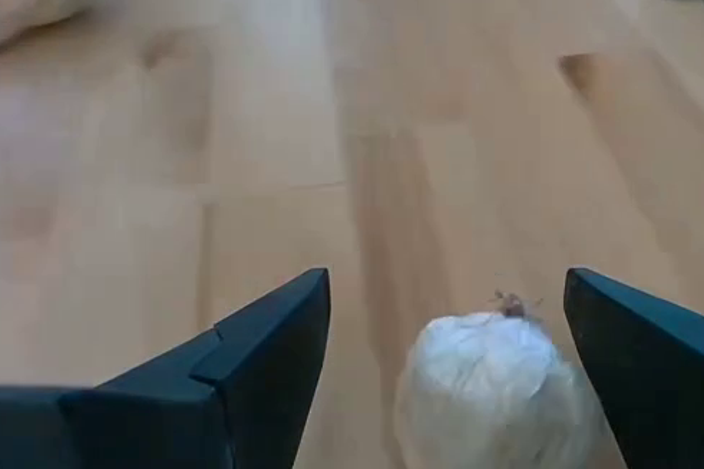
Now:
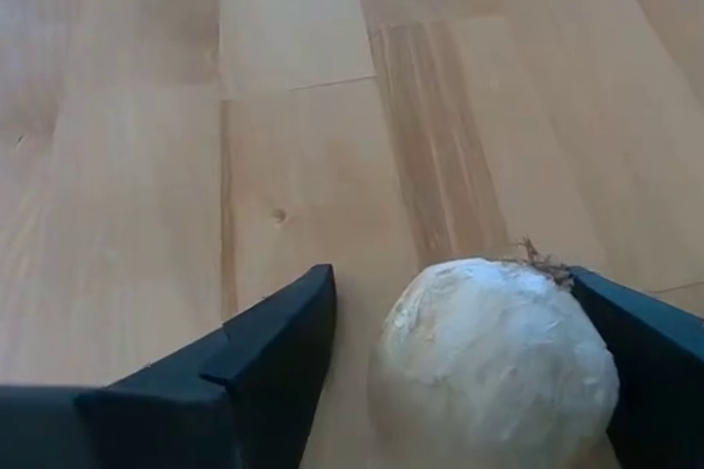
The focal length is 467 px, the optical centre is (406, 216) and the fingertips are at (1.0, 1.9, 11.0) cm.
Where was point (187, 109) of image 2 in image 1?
[172, 212]
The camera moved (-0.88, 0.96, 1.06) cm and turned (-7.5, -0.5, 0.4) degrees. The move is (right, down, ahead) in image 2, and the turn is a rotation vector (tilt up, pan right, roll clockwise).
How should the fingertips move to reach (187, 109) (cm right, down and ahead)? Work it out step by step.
Same point in image 1: (172, 212)
Lens distortion: small
Without the rotation = (172, 212) rotated by (7.5, 0.5, -0.4) degrees = (175, 152)
Disparity in y = 152 - 109 = 43 px
Pixels from centre = 152 - 216 = -64 px
Depth = (focal length * move down - pixels from centre * move ahead) / disparity = (467 * 0.96 - (-64) * 1.06) / 43 = (448.32 - (-67.84)) / 43 = 516.16 / 43 = 12.0 cm
Right of the camera = (x - centre x) * depth / focal length = (187 - 406) * 12.0 / 467 = -5.6 cm
Down from the camera = (y - centre y) * depth / focal length = (109 - 216) * 12.0 / 467 = -2.7 cm
Offset = (right, down, depth) - fingertips = (-5.6, -2.7, 12.0) - (1.0, 1.9, 11.0) = (-6.6, -4.6, 1.0) cm
Between the fingers? no
